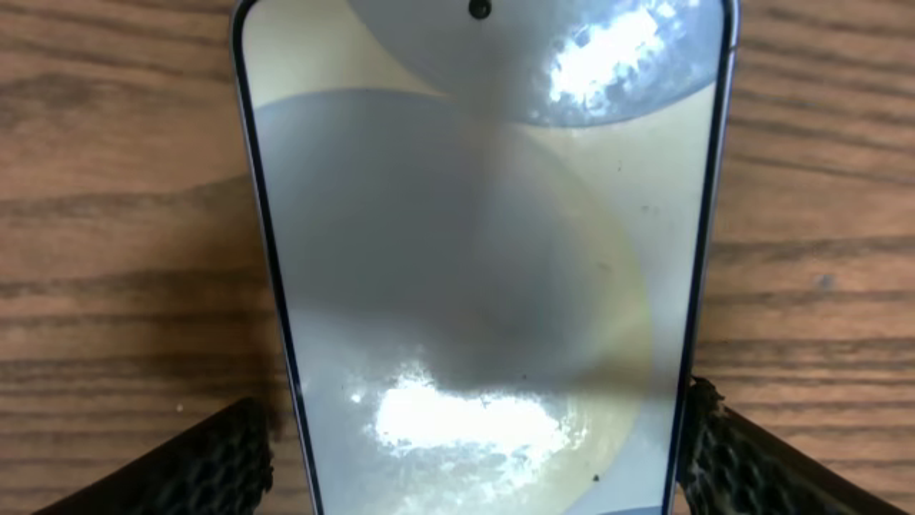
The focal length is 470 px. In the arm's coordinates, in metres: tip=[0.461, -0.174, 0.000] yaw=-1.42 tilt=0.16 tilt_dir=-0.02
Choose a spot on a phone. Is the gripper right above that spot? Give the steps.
Phone: pixel (483, 136)
Where the gripper would land: (454, 422)
Error right in the picture ≈ 0.004 m
Error up in the picture ≈ 0.057 m
Picture right, in the arm's axes = (cos(yaw), sin(yaw)) = (cos(-1.42), sin(-1.42)) = (0.150, -0.989)
Picture up, in the arm's axes = (-sin(yaw), cos(yaw)) = (0.989, 0.150)
Move = error right * picture right + error up * picture up = 0.004 * (0.150, -0.989) + 0.057 * (0.989, 0.150) = (0.057, 0.005) m
New position = tip + move = (0.461, -0.174) + (0.057, 0.005) = (0.518, -0.169) m
Length of the move = sqrt(0.057^2 + 0.005^2) = 0.057 m
Lined up (within 0.02 m)? 0.057 >= 0.02, so no
